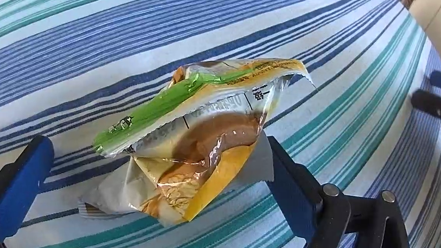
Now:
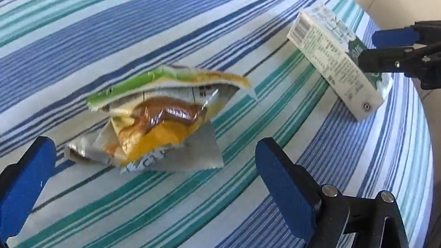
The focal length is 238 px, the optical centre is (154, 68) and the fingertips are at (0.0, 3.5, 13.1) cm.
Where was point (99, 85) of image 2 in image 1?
[123, 89]
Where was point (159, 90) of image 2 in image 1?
[204, 108]
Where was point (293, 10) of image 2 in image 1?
[361, 23]
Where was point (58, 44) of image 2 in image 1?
[84, 31]
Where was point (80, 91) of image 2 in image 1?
[99, 93]
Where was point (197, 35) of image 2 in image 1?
[254, 39]
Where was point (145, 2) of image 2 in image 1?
out of view
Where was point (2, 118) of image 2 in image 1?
[3, 111]
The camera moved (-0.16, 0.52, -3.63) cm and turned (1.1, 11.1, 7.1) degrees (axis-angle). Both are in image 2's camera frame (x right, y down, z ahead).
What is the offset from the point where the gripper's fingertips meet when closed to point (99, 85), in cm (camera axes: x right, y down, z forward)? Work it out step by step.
Same point in image 1: (123, 89)
Lens distortion: small
With the camera's turn undone = (123, 89) rotated by (-1.1, -11.1, -7.1) degrees = (78, 101)
Parallax in x = 78 - 99 = -21 px
Pixels from centre = 78 - 154 = -76 px
Depth = (focal length * move right - pixels from centre * move ahead) / parallax = (238 * (-0.16) - (-76) * (-3.63)) / (-21) = (-38.08 - 275.88) / (-21) = -313.96 / (-21) = 15.0 cm
Right of the camera = (x - centre x) * depth / focal length = (99 - 154) * 15.0 / 238 = -3.5 cm
Down from the camera = (y - centre y) * depth / focal length = (85 - 68) * 15.0 / 238 = 1.1 cm
Offset = (right, down, depth) - fingertips = (-3.5, 1.1, 15.0) - (0.0, 3.5, 13.1) = (-3.5, -2.4, 1.9) cm
Is that point where the fingertips would close? no
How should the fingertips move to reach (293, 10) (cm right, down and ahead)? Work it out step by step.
Same point in image 1: (361, 23)
Lens distortion: too large to triangulate
Depth ~ 23.1 cm
Right of the camera ~ 15.8 cm
Down from the camera ~ -6.6 cm
Offset = (right, down, depth) - fingertips = (15.8, -6.6, 23.1) - (0.0, 3.5, 13.1) = (15.8, -10.1, 10.0) cm
Is that point where the fingertips would close? no
